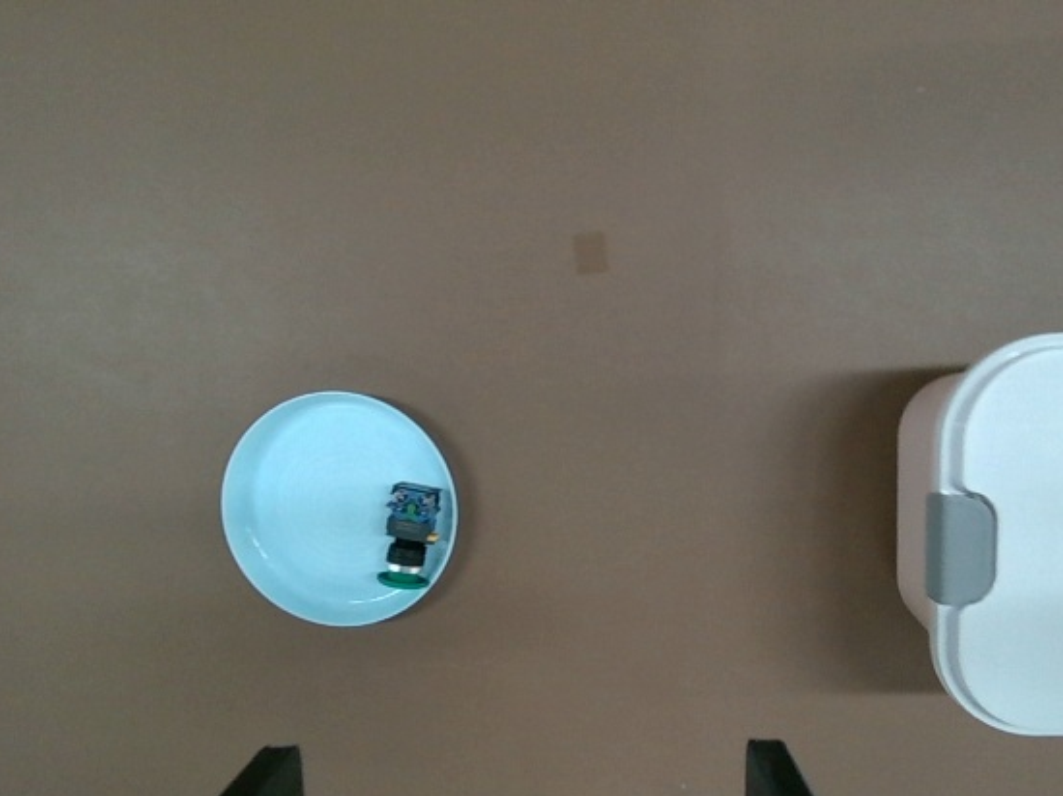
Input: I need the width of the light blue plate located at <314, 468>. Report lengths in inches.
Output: 7.2 inches
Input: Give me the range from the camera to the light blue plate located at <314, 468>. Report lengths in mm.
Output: 588 millimetres
